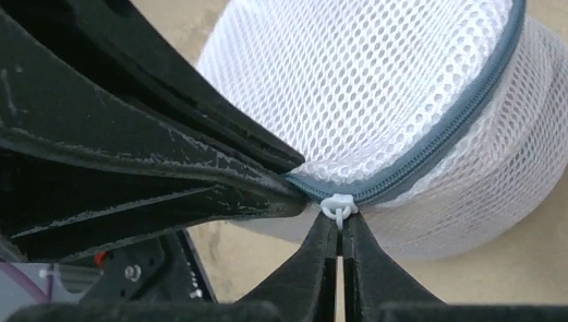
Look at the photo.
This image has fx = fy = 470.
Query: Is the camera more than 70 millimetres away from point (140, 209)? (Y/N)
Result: Y.
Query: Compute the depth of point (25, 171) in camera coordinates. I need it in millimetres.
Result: 120 millimetres, roughly.
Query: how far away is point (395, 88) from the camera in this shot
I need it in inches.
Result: Maybe 6.1 inches.
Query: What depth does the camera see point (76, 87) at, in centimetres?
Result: Approximately 9.2 centimetres.
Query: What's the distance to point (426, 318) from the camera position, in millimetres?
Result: It's about 32 millimetres away.
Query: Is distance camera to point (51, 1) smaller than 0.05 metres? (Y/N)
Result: N.
